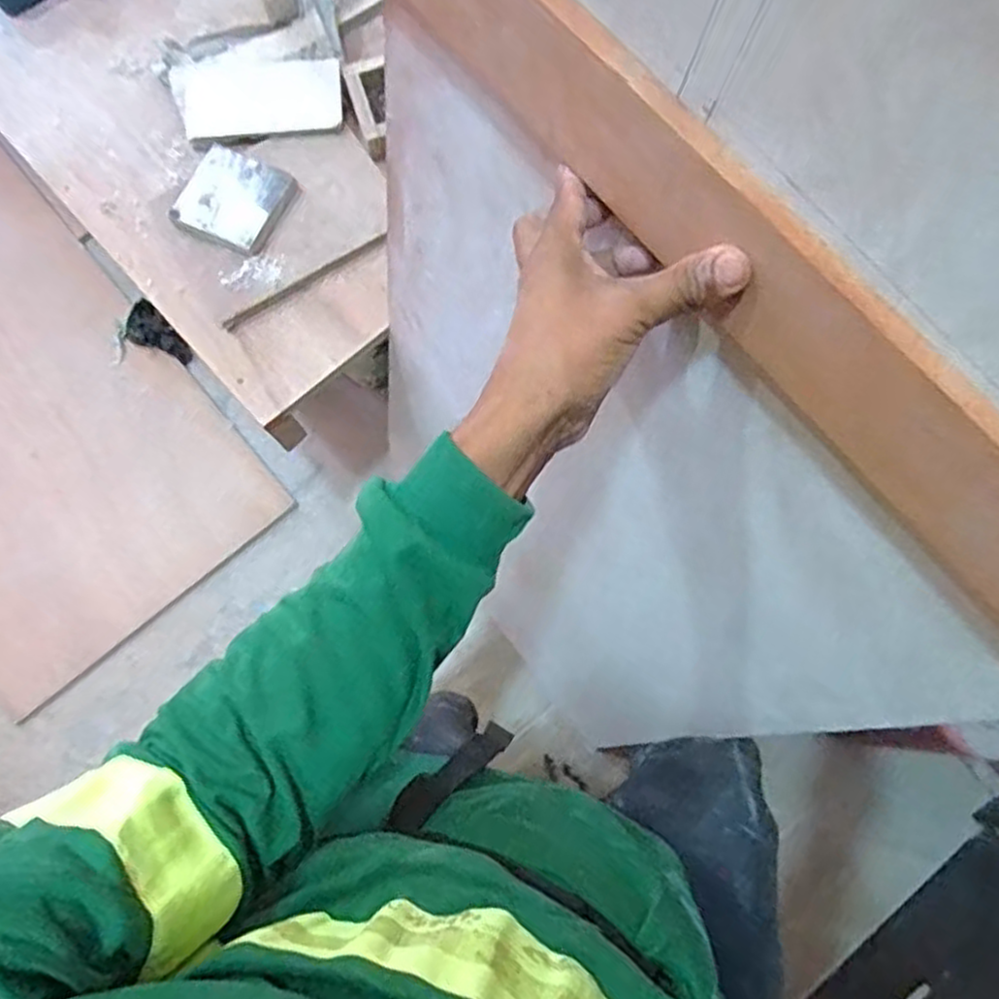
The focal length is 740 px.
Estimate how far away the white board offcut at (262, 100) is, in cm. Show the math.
Opposite edges: (181, 104), (341, 91)
True size ≈ 20.8 cm
Apparent size = √((341 - 181)² + (104 - 91)²) = 161 px
Distance from the camera = focal length · true size / apparent size = 740 · 20.8 / 161 = 95.6 cm
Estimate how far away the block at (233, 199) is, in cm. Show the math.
Opposite edges: (189, 179), (280, 219)
True size ≈ 12.0 cm
Apparent size = √((280 - 189)² + (219 - 179)²) = 99 px
Distance from the camera = focal length · true size / apparent size = 740 · 12.0 / 99 = 89.7 cm
